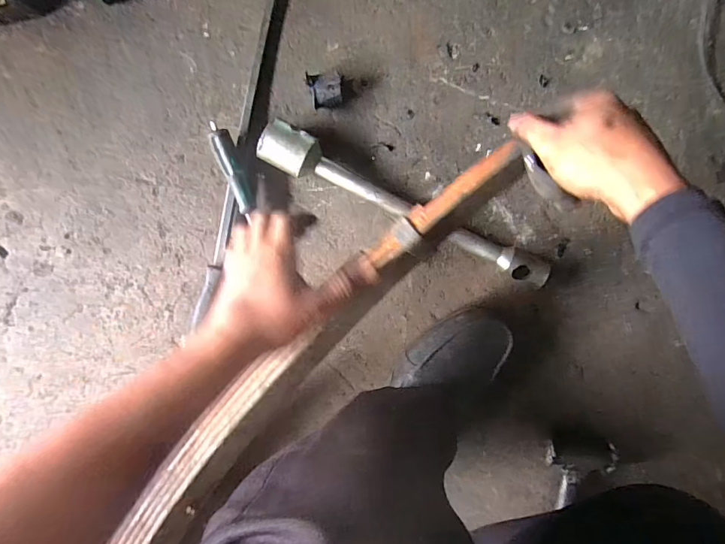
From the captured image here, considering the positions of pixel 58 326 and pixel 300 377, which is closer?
pixel 300 377

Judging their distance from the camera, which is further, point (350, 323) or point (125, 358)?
point (125, 358)

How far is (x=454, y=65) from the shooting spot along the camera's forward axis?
570mm

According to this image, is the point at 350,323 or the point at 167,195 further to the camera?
the point at 167,195

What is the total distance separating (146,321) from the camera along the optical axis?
0.609 meters

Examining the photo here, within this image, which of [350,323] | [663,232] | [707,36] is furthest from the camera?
[707,36]

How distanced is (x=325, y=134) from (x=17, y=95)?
0.384 meters

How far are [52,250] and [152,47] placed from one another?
0.947ft

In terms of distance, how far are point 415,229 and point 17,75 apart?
0.553 metres

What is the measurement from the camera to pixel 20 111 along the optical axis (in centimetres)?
59.6

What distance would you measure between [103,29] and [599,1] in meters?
0.642

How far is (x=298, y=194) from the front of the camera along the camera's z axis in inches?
23.39

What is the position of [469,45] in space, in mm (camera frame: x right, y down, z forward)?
(143, -299, 567)

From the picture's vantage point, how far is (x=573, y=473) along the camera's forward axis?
57.2 centimetres

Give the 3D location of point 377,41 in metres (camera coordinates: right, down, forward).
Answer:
(0.022, -0.300, 0.571)

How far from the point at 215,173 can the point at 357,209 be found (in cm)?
19.1

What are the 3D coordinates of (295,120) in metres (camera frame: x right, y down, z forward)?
(-0.085, -0.197, 0.583)

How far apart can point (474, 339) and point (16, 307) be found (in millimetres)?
590

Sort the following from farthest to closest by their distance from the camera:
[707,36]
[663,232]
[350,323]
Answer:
[707,36], [350,323], [663,232]

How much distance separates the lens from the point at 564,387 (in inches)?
23.57

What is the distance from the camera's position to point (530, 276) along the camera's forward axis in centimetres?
55.5

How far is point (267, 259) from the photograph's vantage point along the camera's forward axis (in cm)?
42.1

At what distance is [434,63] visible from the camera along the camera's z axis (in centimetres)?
57.0
